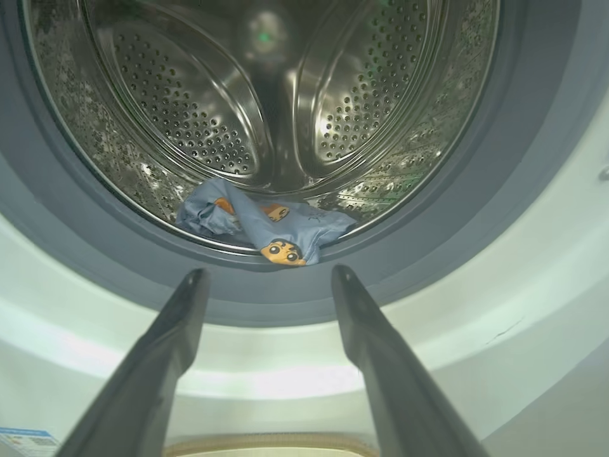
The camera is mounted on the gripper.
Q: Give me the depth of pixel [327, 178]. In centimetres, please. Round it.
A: That's 53 cm.
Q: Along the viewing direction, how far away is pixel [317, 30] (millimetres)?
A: About 391 mm from the camera.
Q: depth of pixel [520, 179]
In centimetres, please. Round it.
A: About 18 cm from the camera.
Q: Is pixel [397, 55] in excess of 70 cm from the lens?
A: No
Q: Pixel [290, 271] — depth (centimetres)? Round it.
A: Close to 27 cm.
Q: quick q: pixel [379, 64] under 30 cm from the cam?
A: No
